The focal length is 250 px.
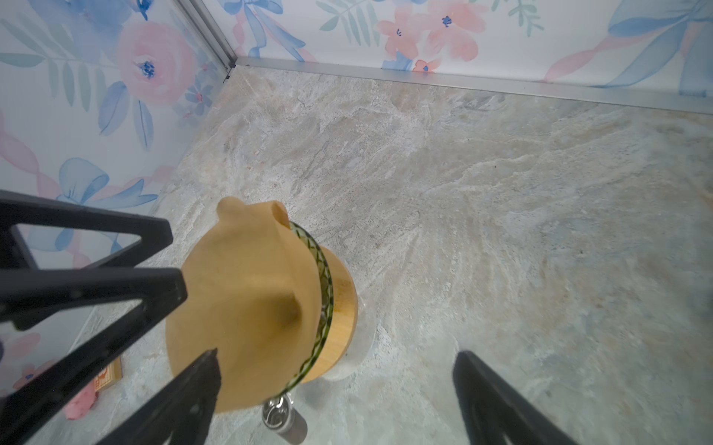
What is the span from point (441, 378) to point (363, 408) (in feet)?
0.286

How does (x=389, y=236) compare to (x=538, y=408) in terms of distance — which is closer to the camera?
(x=538, y=408)

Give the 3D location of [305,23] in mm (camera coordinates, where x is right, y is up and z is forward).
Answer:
(-54, 314, 422)

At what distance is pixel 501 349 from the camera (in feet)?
0.825

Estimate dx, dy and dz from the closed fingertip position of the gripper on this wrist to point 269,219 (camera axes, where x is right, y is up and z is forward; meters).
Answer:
(-0.036, 0.052, 0.043)

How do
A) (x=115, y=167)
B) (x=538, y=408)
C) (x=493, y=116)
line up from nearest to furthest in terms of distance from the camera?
(x=538, y=408) → (x=493, y=116) → (x=115, y=167)

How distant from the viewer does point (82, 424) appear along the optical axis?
1.126 feet

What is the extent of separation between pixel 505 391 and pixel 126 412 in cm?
46.1

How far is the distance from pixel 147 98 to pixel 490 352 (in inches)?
25.17

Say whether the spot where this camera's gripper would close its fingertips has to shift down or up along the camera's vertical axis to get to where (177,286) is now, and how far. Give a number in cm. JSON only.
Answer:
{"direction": "up", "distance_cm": 2.5}

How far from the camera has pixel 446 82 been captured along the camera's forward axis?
0.375m

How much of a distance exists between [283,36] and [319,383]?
20.95 inches

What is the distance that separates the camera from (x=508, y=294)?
0.265m

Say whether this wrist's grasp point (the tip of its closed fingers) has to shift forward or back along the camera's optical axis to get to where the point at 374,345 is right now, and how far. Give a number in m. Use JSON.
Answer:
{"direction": "forward", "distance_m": 0.189}

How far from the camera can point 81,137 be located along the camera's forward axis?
39.1 centimetres

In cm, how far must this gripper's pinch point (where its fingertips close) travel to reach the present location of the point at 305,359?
3.3

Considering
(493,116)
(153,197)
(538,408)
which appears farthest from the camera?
(153,197)

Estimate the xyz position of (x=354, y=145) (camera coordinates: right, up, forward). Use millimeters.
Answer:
(26, 109, 378)

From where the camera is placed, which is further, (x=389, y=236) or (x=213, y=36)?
(x=213, y=36)

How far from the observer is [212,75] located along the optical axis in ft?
1.824

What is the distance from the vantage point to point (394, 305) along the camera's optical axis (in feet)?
0.954

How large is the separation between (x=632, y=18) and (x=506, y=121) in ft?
0.443

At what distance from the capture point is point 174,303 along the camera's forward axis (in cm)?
10.6

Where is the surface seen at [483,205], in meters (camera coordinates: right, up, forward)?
(0.177, 0.018, 0.301)

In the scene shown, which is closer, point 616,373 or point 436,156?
point 616,373

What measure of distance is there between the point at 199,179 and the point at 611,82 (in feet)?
2.010

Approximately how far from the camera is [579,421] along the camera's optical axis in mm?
220
